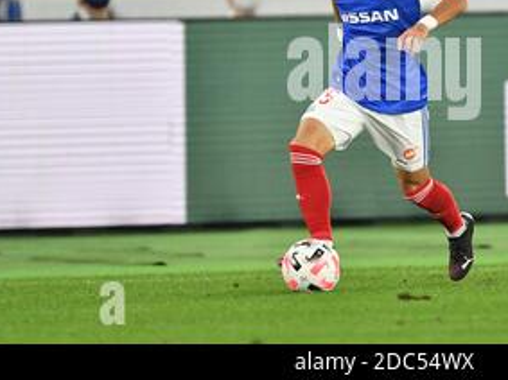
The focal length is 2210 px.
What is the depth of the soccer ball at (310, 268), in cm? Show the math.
Edge pixels: (279, 265), (340, 265)
Real size ≈ 31.1 cm
Size in the image = 340 − 279 = 61 px
Depth = focal length × real size ÷ size in the image = 2210 × 31.1 ÷ 61 = 1126.7 cm
